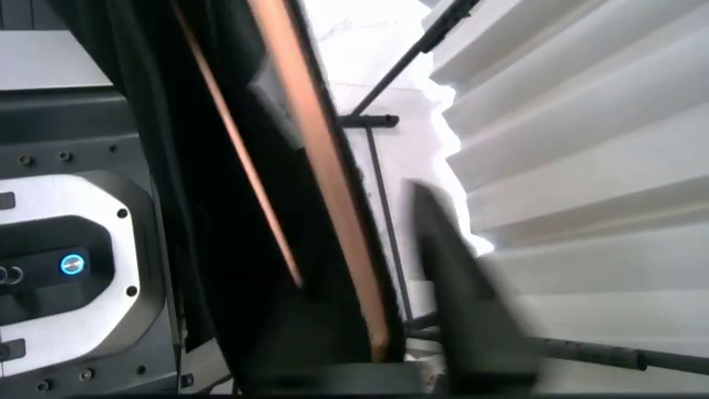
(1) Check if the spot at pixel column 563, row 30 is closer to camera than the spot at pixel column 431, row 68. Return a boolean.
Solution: True
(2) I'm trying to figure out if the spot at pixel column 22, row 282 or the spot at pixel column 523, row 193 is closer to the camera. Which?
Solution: The spot at pixel column 22, row 282.
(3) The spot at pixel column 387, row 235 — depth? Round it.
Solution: Roughly 117 cm.
